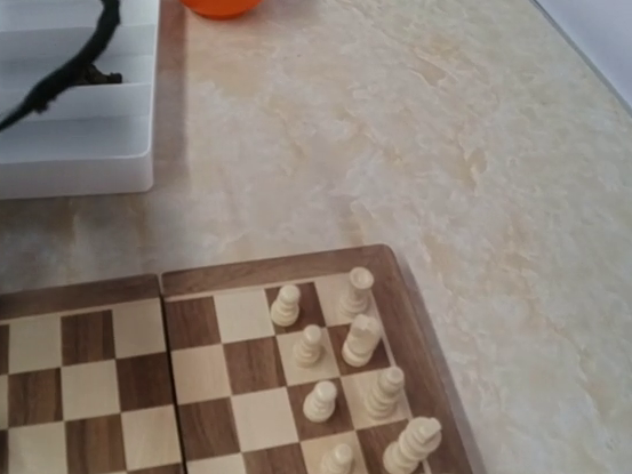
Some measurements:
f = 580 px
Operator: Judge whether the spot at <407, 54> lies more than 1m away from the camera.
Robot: No
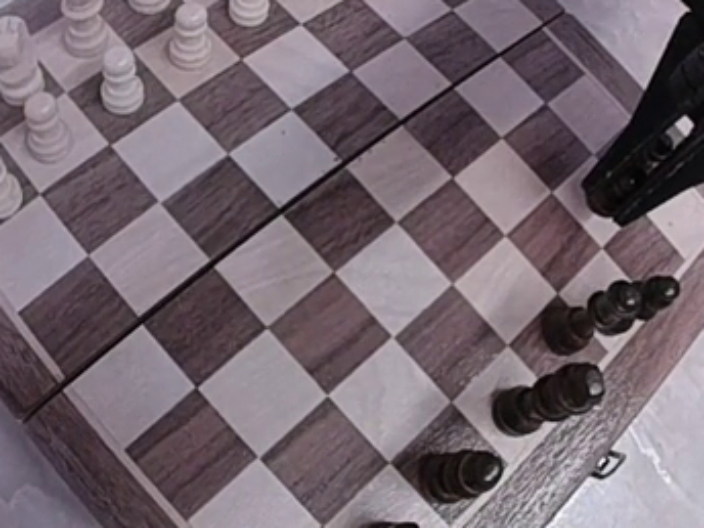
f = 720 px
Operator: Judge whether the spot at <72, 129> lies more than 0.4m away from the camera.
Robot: No
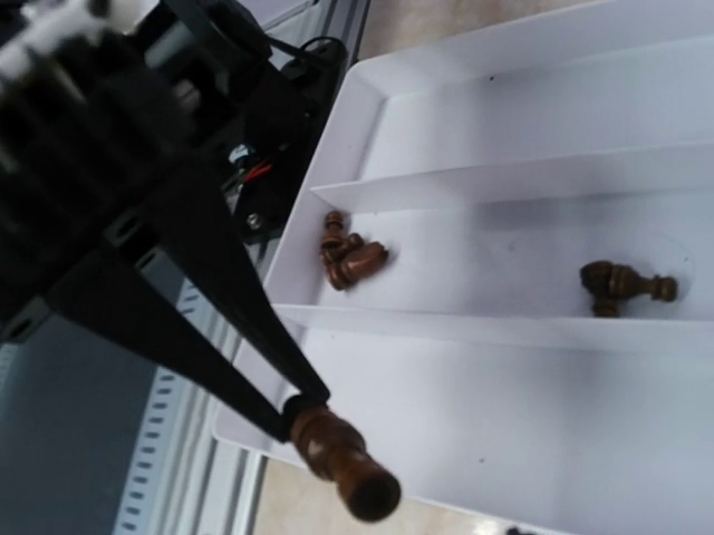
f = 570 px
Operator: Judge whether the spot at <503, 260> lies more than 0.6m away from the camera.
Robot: No
